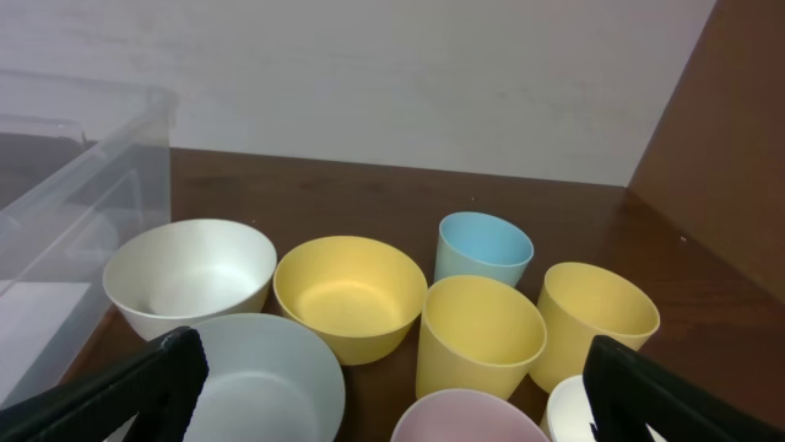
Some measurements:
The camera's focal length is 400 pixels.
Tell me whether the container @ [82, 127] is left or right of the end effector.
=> left
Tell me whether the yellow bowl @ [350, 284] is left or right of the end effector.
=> left
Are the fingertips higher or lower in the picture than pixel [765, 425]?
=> higher
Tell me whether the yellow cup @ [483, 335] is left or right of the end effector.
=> right
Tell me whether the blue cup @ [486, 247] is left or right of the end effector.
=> right
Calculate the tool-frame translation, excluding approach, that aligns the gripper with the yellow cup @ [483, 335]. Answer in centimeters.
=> right by 6.7 and down by 12.2
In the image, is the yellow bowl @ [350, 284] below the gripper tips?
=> no
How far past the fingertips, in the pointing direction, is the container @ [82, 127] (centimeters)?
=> 28.3
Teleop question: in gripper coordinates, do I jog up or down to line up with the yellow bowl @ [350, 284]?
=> down
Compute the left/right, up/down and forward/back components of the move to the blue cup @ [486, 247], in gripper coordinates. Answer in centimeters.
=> right by 8.5, down by 9.8 and forward by 24.0
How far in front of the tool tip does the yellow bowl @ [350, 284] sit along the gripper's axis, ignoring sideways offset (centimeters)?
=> 23.7
